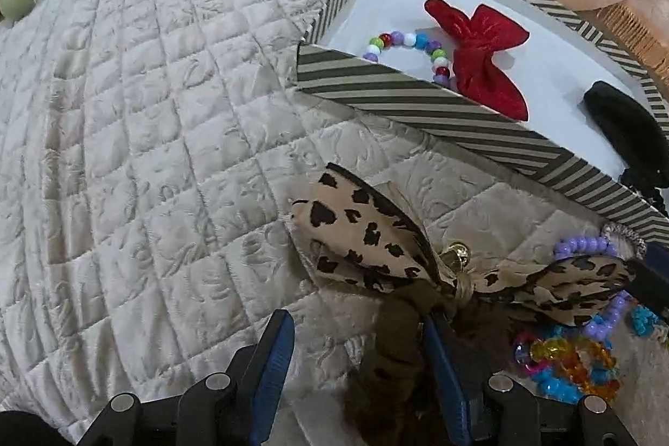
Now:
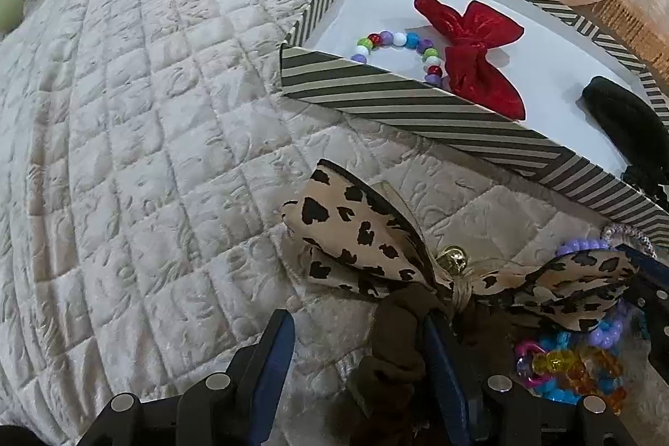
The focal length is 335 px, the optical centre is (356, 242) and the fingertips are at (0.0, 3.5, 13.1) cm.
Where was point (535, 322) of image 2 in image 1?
[532, 317]
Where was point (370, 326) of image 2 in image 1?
[375, 317]
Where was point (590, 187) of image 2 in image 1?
[588, 187]
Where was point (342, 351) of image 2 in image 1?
[350, 333]
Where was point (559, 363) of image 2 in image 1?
[555, 351]
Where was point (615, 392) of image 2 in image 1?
[608, 384]
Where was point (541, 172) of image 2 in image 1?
[541, 171]
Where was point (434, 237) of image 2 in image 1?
[438, 229]
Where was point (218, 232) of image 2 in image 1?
[234, 218]
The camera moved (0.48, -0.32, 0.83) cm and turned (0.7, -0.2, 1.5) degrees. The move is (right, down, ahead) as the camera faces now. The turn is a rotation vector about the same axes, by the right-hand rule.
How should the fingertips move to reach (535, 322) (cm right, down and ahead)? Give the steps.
Same point in image 1: (532, 317)
Lens distortion: too large to triangulate
Depth ≈ 11.9 cm
Right of the camera ≈ 7.3 cm
Down from the camera ≈ 3.2 cm
Offset = (right, down, depth) - fingertips = (7.3, 3.2, 11.9) - (0.0, 3.5, 13.1) = (7.3, -0.3, -1.2) cm
Would the fingertips close on that exact spot? no
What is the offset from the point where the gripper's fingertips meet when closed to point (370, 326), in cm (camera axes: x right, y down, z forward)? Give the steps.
Same point in image 1: (375, 317)
Lens distortion: small
Without the rotation = (375, 317) rotated by (-0.7, 0.2, -1.5) degrees = (378, 321)
Disparity in x = 378 - 370 = 8 px, too small to triangulate
Depth ≈ 13.0 cm
Right of the camera = (x - centre x) × depth / focal length = (370 - 356) × 13.0 / 335 = 0.5 cm
Down from the camera = (y - centre y) × depth / focal length = (326 - 242) × 13.0 / 335 = 3.3 cm
Offset = (right, down, depth) - fingertips = (0.5, 3.3, 13.0) - (0.0, 3.5, 13.1) = (0.5, -0.2, -0.1) cm
Would the fingertips close on that exact spot? yes
